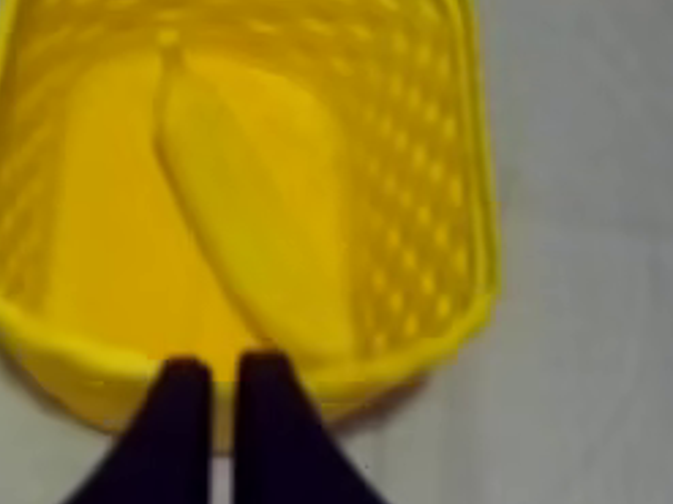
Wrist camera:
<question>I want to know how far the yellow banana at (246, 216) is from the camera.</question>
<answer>45.5 cm</answer>
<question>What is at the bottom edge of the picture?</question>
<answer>It is a pair of dark gripper fingers.</answer>
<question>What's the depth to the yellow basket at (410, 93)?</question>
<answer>44.0 cm</answer>
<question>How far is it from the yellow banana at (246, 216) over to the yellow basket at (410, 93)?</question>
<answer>8.7 cm</answer>
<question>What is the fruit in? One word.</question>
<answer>Basket</answer>
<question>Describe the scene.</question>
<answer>A yellow banana lies inside a yellow basket with a textured wall. The basket sits on a pale grey surface, and two dark gripper fingers reach in from below. The picture is quite blurry.</answer>
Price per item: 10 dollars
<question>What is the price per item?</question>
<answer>10 dollars</answer>
